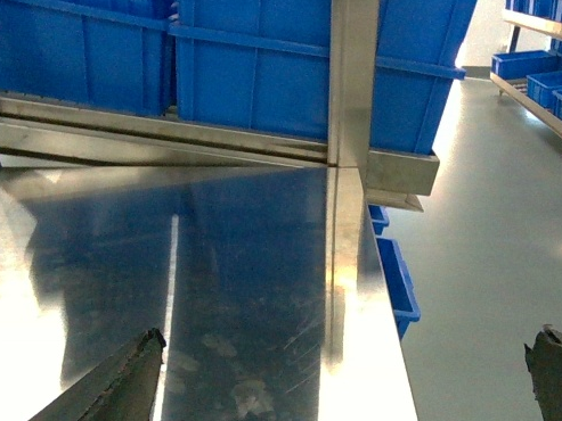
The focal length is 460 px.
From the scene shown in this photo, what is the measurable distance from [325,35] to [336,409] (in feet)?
1.911

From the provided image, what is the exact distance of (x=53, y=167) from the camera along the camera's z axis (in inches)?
30.37

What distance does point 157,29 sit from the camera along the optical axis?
0.786 m

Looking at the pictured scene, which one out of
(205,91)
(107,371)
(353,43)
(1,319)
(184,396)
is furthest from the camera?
(205,91)

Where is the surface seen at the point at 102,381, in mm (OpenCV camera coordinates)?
(-32, 31, 82)

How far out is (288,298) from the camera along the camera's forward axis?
446 millimetres

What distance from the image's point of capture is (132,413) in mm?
88

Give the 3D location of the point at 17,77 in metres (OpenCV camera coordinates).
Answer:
(-0.472, -0.238, 0.857)

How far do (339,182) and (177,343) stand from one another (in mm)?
387

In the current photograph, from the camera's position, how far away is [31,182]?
0.716 meters

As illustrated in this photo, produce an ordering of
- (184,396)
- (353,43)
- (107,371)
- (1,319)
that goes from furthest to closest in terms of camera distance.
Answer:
(353,43)
(1,319)
(184,396)
(107,371)

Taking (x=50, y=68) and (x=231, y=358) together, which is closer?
(x=231, y=358)

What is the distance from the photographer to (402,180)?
0.802 m

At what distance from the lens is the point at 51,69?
842mm

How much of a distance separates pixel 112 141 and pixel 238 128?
8.15 inches

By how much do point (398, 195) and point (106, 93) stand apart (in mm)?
561

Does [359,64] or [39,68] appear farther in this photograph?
[39,68]

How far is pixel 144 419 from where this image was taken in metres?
0.092

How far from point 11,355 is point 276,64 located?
558 mm

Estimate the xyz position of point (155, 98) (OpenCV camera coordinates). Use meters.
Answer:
(-0.226, -0.202, 0.852)

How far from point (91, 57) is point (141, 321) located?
583 millimetres

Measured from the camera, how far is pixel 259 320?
1.372 feet

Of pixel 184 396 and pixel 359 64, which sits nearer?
pixel 184 396
